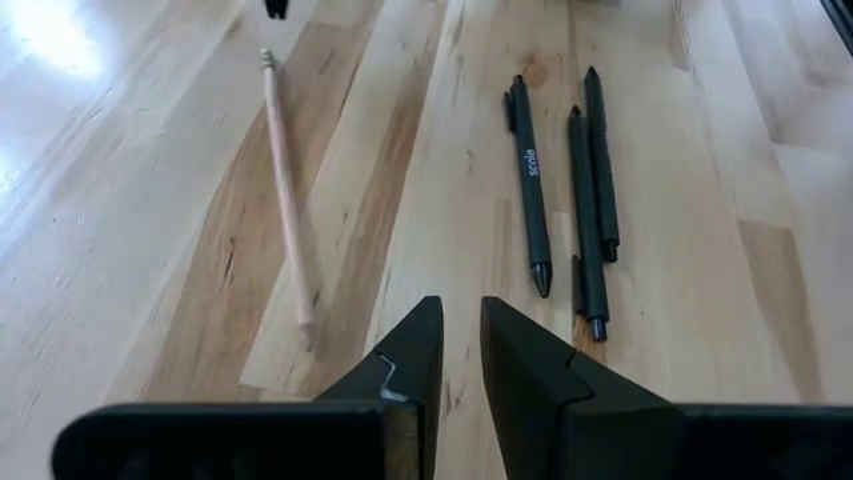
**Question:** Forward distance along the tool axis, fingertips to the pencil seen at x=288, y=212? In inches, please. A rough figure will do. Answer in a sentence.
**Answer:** The forward offset of the pencil seen at x=288, y=212 from the gripper's fingertips along the gripper's pointing direction is 4 inches.

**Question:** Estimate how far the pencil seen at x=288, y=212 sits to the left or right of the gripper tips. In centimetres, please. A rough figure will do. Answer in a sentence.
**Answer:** Measured sideways from the fingers, the position of the pencil seen at x=288, y=212 is 8 centimetres to the left.

